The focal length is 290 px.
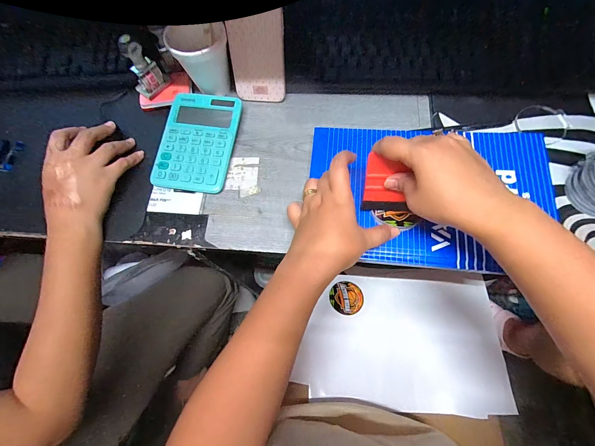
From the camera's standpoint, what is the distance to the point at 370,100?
0.438 meters

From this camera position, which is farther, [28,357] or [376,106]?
[376,106]

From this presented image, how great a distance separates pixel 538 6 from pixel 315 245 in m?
0.463

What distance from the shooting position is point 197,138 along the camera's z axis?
40.5cm

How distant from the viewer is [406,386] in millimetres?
444

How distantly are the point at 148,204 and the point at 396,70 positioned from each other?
403mm

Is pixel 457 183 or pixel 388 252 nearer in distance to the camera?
pixel 457 183

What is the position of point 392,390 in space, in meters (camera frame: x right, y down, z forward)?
(0.146, 0.258, 0.446)

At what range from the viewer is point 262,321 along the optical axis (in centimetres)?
26.2

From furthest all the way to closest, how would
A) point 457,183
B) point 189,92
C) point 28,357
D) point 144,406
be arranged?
point 144,406, point 189,92, point 28,357, point 457,183

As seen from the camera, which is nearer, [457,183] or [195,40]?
[457,183]

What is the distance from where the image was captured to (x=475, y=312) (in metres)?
0.454

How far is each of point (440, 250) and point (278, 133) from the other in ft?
0.880

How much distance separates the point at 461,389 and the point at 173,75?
64.4cm

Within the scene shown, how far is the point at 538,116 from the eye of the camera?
40.3cm

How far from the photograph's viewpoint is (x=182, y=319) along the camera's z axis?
649 millimetres

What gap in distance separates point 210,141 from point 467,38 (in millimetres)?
396

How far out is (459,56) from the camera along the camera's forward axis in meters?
0.423

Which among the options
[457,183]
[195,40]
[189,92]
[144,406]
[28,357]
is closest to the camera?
[457,183]

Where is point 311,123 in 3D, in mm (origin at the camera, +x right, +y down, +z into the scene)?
(20, -148, 428)

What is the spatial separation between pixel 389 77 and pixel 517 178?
0.224 metres

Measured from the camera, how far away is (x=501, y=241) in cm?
23.2

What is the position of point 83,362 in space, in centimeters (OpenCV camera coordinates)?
(-25.6, 16.8, 34.8)
